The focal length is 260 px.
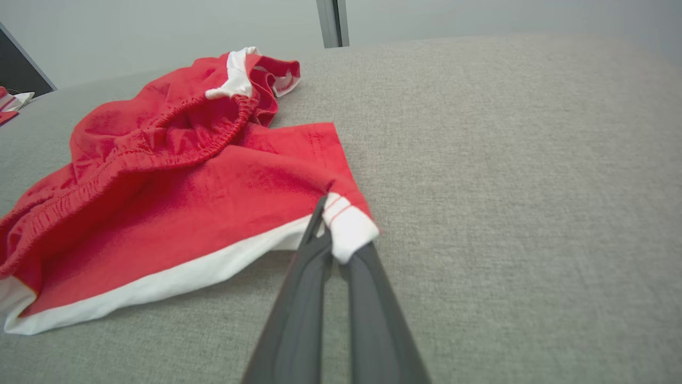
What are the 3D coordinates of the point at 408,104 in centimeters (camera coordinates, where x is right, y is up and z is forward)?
(5.9, 7.1, 21.9)

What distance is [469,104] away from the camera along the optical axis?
211 mm

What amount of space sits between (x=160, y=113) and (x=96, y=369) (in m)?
0.163

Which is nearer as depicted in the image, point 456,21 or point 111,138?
point 111,138

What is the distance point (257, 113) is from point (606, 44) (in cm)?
39.2

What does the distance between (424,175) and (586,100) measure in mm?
160

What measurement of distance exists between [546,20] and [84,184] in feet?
2.597

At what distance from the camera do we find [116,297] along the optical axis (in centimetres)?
13.2

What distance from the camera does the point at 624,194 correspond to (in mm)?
138

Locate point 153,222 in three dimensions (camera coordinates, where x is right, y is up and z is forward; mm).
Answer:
(-114, -20, 157)

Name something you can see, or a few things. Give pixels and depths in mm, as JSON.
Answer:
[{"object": "garment", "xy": [176, 186], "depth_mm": 164}]

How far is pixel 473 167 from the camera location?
16.5 cm

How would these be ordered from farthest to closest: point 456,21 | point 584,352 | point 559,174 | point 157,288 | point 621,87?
point 456,21, point 621,87, point 559,174, point 157,288, point 584,352

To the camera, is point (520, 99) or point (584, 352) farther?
point (520, 99)

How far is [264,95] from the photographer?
0.216 metres

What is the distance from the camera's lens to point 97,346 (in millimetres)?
126

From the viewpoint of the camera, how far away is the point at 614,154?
0.158 metres

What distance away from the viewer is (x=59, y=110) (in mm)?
351
